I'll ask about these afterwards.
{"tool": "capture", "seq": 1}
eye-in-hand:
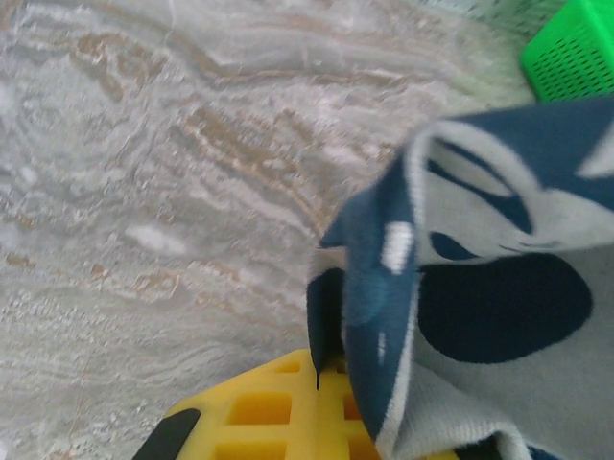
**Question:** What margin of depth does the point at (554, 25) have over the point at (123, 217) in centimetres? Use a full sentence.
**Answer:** The offset in depth of the point at (554, 25) relative to the point at (123, 217) is 24.3 cm.

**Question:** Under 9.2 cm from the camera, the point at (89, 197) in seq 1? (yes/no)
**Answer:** no

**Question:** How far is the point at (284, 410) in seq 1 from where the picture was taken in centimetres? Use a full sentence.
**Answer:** The z-distance from the camera to the point at (284, 410) in seq 1 is 7.3 cm.

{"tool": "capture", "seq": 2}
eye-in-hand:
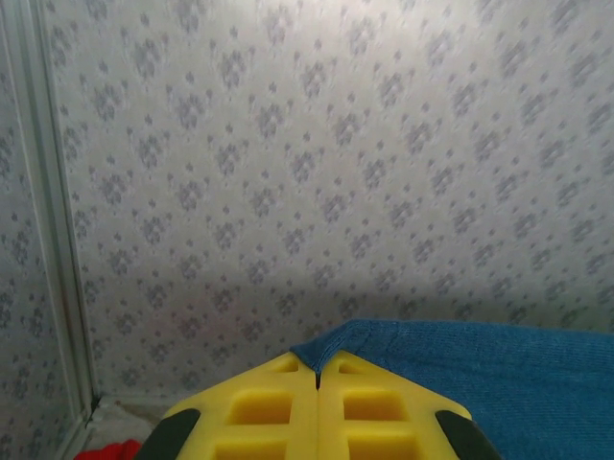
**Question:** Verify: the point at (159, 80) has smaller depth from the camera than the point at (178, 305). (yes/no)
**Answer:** yes

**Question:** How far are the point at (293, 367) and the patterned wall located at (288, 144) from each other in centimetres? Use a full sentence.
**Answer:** The distance separating the point at (293, 367) and the patterned wall located at (288, 144) is roughly 52.1 cm.

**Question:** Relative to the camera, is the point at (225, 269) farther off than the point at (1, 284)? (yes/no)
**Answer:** yes

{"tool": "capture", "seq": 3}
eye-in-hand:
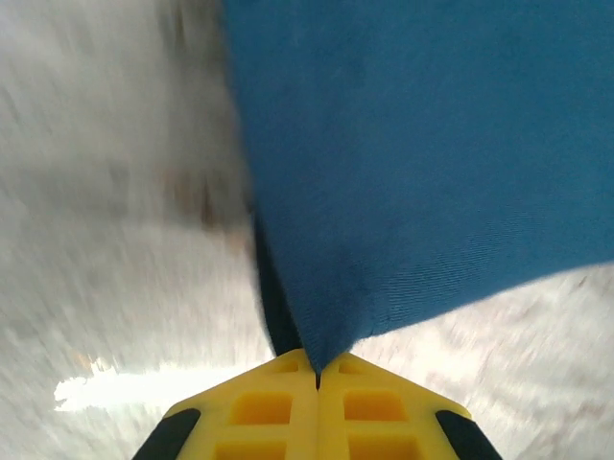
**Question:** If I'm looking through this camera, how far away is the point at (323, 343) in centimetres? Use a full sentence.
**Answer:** Along the camera's viewing axis, the point at (323, 343) is 9.8 cm out.

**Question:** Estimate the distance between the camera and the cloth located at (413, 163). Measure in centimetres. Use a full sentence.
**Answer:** In this image, the depth of the cloth located at (413, 163) is roughly 18.8 cm.

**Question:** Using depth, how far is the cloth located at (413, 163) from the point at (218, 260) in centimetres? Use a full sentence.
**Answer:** The direct distance between the cloth located at (413, 163) and the point at (218, 260) works out to 10.6 cm.

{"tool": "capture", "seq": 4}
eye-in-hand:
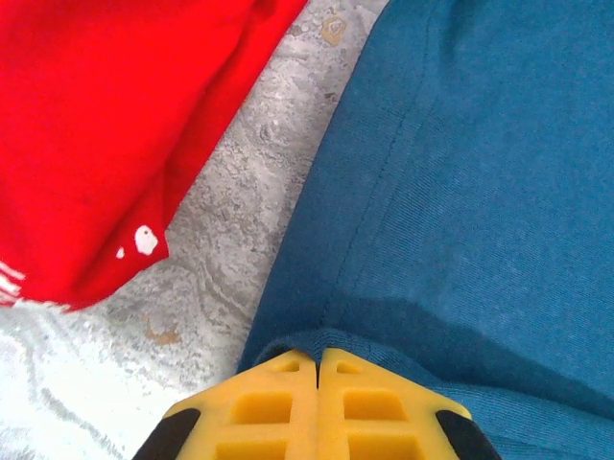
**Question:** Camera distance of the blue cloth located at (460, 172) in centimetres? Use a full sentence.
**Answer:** From the look of it, the blue cloth located at (460, 172) is 12.2 cm from the camera.

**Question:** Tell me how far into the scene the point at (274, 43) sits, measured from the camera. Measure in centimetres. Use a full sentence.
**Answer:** In camera coordinates, the point at (274, 43) has a depth of 9.9 cm.

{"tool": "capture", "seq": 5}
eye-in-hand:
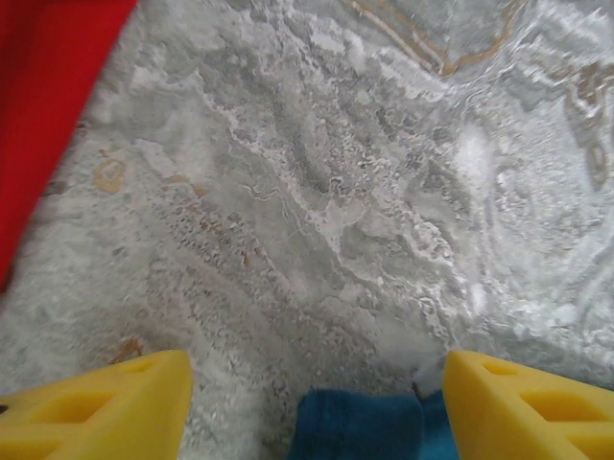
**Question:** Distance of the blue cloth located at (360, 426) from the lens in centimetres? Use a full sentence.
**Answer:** The camera sees the blue cloth located at (360, 426) at a depth of 9.0 cm.

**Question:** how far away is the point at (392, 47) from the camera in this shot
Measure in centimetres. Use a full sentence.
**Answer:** The picture puts the point at (392, 47) at a depth of 11.8 cm.

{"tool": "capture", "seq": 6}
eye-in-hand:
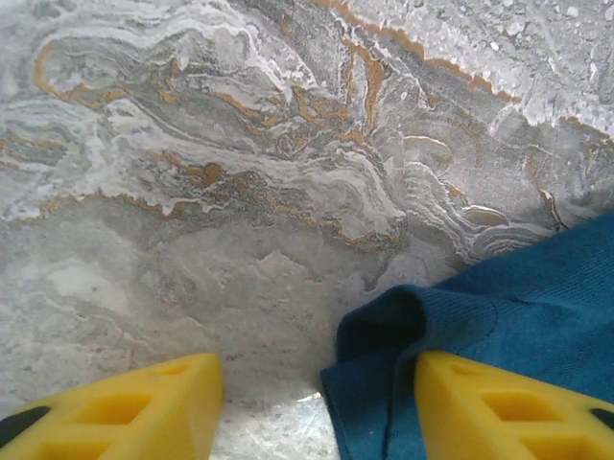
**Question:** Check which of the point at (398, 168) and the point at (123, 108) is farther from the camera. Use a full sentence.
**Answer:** Of the point at (398, 168) and the point at (123, 108), the one with the larger depth is the point at (398, 168).

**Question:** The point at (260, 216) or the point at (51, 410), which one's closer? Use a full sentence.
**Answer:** Between the point at (51, 410) and the point at (260, 216), the lens is nearest to the point at (51, 410).

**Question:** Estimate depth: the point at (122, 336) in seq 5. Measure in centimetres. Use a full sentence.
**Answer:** From where the picture was taken, the point at (122, 336) in seq 5 is about 9.7 cm away.

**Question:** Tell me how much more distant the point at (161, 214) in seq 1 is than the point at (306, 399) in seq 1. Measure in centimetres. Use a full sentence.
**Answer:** The range offset of the point at (161, 214) in seq 1 beyond the point at (306, 399) in seq 1 is 15.0 cm.

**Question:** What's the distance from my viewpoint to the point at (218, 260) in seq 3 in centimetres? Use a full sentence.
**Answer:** The range from the camera to the point at (218, 260) in seq 3 is 14.9 cm.

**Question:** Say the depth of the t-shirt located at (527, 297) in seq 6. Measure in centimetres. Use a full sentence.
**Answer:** The distance between the lens and the t-shirt located at (527, 297) in seq 6 is 10.1 cm.

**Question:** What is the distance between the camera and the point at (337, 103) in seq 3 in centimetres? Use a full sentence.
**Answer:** The camera sees the point at (337, 103) in seq 3 at a depth of 16.8 cm.

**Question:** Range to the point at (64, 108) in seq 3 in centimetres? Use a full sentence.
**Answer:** The point at (64, 108) in seq 3 is at a depth of 11.8 cm.

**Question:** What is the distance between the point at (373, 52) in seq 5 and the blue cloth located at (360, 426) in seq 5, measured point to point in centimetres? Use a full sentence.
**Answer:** Measured point to point, the point at (373, 52) in seq 5 and the blue cloth located at (360, 426) in seq 5 are 10.6 cm apart.

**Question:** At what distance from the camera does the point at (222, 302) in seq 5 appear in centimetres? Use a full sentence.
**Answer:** The point at (222, 302) in seq 5 lies at roughly 10.4 cm from the camera.

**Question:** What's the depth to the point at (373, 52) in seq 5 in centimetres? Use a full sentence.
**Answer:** In camera coordinates, the point at (373, 52) in seq 5 has a depth of 11.6 cm.

